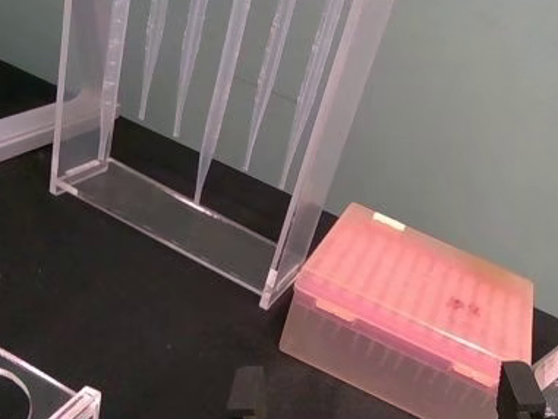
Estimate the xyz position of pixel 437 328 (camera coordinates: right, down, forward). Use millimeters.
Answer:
(77, 58, 275)

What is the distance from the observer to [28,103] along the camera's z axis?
1.578 feet

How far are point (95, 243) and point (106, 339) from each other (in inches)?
2.74

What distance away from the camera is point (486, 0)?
58.4 cm

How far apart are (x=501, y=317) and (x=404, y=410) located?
71 millimetres

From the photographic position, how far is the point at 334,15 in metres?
0.26

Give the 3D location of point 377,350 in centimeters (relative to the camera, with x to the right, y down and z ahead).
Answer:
(5.0, 7.2, 28.9)

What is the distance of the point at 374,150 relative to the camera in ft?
2.32

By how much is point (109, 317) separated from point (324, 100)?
15.3 centimetres

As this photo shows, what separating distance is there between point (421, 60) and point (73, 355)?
0.50 meters

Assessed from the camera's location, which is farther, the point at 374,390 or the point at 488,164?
the point at 488,164

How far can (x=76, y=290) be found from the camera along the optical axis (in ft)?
1.02

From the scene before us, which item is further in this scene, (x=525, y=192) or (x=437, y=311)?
(x=525, y=192)

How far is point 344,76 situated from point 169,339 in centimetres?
15.7

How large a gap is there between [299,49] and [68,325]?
477 millimetres

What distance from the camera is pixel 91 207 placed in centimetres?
36.4

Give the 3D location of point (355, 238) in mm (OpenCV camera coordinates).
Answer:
(43, 16, 322)

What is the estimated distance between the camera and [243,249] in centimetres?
36.5

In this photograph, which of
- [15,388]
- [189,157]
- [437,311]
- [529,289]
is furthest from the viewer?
[189,157]

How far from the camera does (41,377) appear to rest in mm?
171

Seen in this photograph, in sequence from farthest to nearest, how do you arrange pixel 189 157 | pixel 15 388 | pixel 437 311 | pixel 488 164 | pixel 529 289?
pixel 488 164, pixel 189 157, pixel 529 289, pixel 437 311, pixel 15 388

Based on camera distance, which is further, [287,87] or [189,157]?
[287,87]

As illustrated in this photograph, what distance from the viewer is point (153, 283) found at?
32.7cm
